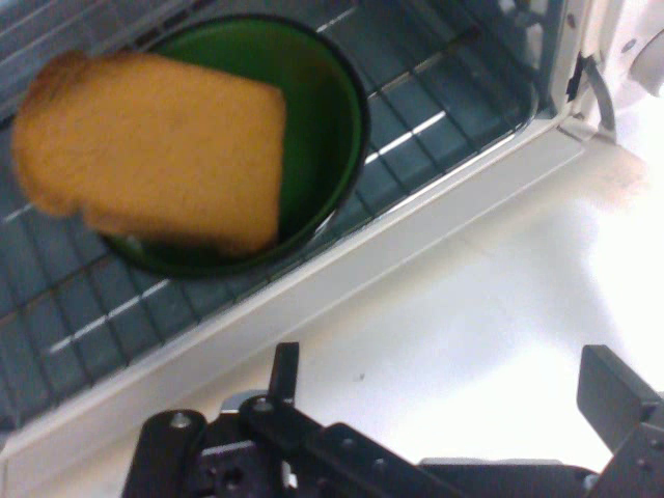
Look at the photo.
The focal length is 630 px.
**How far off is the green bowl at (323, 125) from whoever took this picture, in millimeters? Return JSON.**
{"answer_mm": 351}

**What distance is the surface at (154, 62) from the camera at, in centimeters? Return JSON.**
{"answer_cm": 33.5}

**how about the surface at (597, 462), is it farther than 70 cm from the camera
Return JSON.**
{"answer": false}

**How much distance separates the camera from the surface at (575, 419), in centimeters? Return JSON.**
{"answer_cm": 35.2}

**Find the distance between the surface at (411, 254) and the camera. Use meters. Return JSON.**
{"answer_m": 0.359}

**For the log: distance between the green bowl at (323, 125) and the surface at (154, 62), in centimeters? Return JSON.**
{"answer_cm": 9.5}

